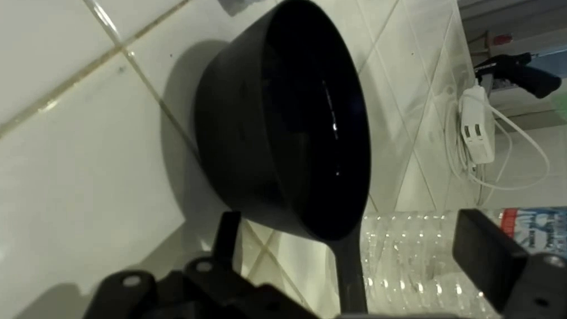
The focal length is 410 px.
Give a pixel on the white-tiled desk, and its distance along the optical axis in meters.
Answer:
[71, 182], 0.132 meters

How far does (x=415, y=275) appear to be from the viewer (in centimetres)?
23.0

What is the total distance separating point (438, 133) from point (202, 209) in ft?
1.284

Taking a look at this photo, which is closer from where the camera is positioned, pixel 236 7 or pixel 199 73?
pixel 199 73

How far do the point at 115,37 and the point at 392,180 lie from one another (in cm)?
27.0

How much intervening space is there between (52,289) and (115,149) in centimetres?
5.0

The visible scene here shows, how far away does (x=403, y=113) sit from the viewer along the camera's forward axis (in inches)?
15.96

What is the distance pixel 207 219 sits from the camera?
0.179 m

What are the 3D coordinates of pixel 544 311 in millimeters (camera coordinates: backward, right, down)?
(-89, 56, 33)

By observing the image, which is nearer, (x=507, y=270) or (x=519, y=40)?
(x=507, y=270)

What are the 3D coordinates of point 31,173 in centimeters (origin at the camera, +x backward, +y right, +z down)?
(-12.3, -7.6, 0.4)

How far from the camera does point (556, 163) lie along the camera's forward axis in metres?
0.623

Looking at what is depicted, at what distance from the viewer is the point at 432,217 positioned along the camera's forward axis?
0.792 ft

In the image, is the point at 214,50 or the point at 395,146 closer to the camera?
the point at 214,50

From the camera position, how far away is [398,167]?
375 millimetres

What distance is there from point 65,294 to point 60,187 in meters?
0.034

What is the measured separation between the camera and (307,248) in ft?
0.783

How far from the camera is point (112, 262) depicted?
0.140 meters
